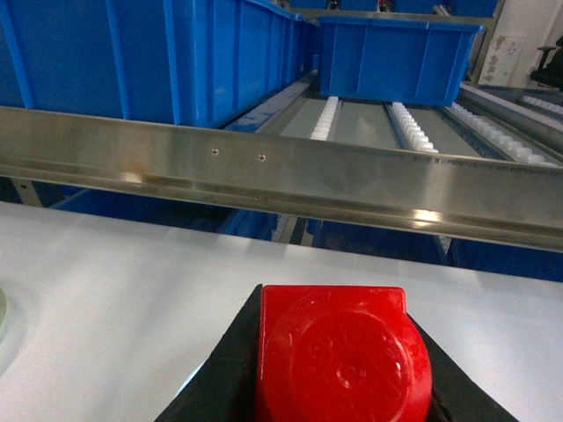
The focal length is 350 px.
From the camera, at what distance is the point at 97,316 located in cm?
40.6

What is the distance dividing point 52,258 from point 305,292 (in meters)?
0.52

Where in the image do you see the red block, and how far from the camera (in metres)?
[339,352], 0.063 metres

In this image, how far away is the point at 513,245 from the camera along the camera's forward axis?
1.316ft

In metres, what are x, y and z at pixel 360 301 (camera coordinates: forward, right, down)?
(0.070, 0.014, 0.017)

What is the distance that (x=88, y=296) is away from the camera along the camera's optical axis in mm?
428

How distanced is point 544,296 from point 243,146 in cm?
43.8

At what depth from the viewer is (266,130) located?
1.434 ft

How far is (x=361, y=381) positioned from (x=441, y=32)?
0.87 meters

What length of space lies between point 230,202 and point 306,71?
0.76 m

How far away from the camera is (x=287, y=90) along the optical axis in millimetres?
731

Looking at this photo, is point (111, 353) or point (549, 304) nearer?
point (111, 353)

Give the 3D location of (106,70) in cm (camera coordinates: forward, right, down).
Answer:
(39.3, -20.5, -16.7)

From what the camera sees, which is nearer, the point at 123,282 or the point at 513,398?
the point at 513,398

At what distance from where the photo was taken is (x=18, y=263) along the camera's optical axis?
46.5 centimetres

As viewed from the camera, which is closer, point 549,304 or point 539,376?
point 539,376

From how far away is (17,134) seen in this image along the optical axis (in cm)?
44.4

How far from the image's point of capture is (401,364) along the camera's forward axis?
0.06 m
